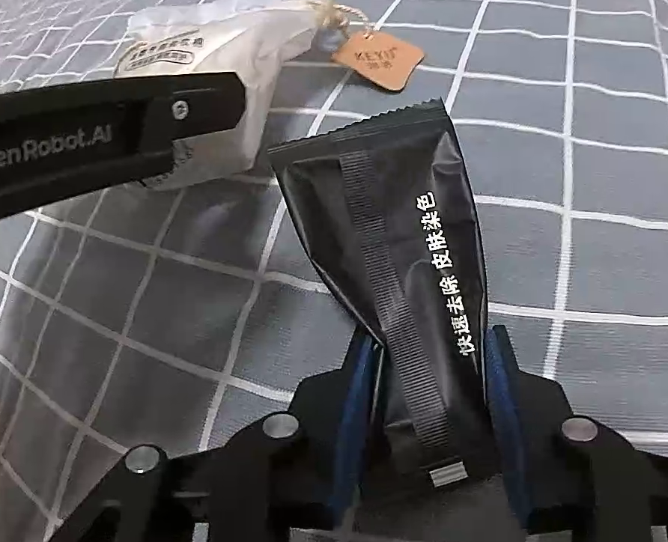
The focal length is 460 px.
1. Which is farther away in this picture, pixel <496, 459> or pixel <314, 79>?
Pixel <314, 79>
2. Which is farther away in this picture, pixel <384, 97> or pixel <309, 518>?
Pixel <384, 97>
3. Which is farther away in this picture, pixel <378, 59> or pixel <210, 129>?
Pixel <378, 59>
